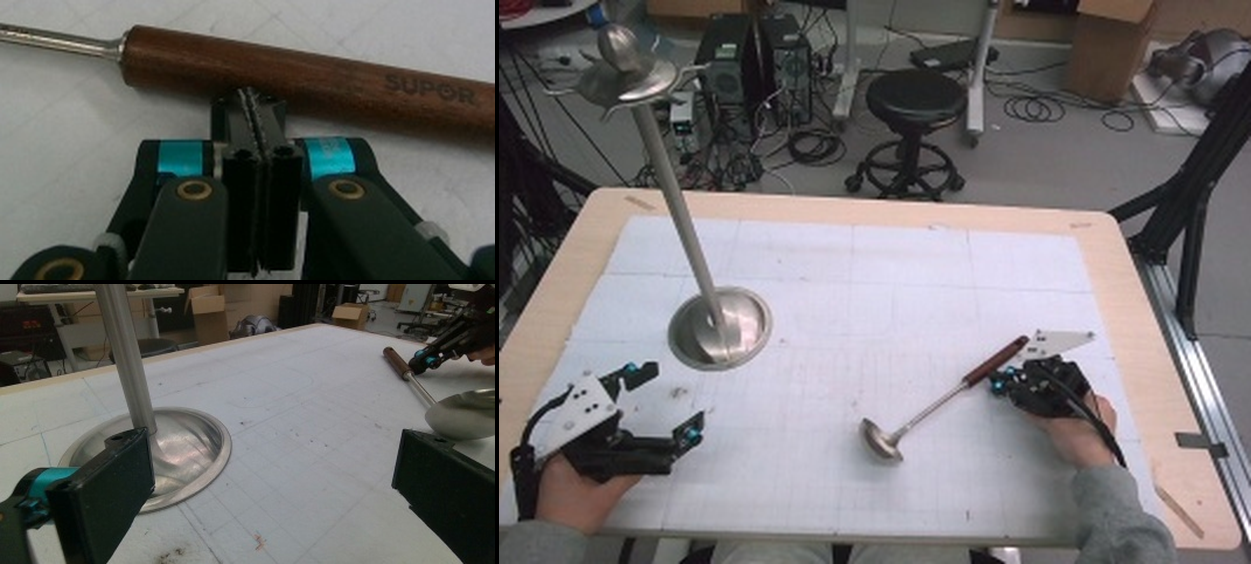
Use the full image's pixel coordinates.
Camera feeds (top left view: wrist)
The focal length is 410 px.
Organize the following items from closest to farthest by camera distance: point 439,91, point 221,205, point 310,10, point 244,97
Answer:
1. point 221,205
2. point 244,97
3. point 439,91
4. point 310,10

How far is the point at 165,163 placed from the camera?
7.8 cm

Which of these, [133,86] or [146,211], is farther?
[133,86]

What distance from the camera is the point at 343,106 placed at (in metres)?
0.110

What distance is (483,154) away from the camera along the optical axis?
0.386 feet

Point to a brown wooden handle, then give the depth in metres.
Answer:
(350, 86), 0.109 metres

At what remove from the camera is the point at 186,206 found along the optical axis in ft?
0.212

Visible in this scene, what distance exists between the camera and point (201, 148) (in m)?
0.080

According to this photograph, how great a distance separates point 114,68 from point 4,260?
2.26 inches

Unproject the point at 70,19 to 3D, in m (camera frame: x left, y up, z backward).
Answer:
(0.055, 0.038, -0.121)

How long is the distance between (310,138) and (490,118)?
5.6cm

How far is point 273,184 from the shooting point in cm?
7.5

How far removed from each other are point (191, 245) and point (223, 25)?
85 mm

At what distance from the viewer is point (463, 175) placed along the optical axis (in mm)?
115

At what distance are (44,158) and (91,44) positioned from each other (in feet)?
0.116

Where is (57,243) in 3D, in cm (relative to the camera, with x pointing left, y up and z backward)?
(4.6, -2.5, -9.7)

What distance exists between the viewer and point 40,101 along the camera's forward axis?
4.34 inches
